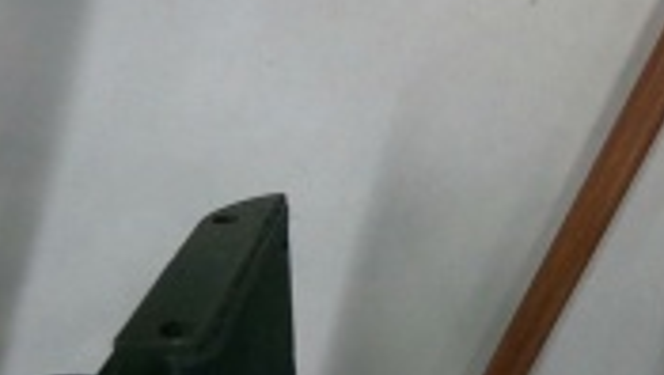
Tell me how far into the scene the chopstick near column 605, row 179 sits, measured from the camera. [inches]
5.2 in

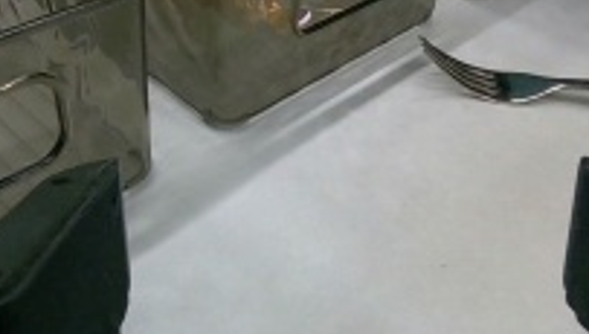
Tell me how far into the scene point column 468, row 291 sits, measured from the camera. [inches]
8.1 in

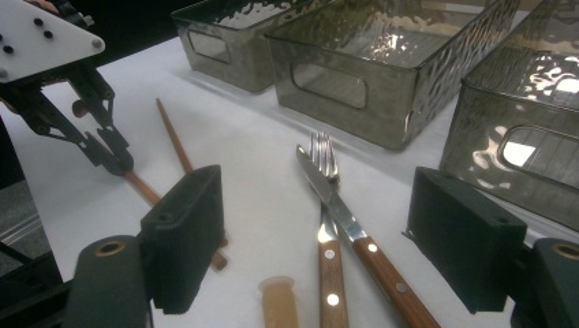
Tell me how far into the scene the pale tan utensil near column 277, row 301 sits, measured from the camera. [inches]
6.2 in

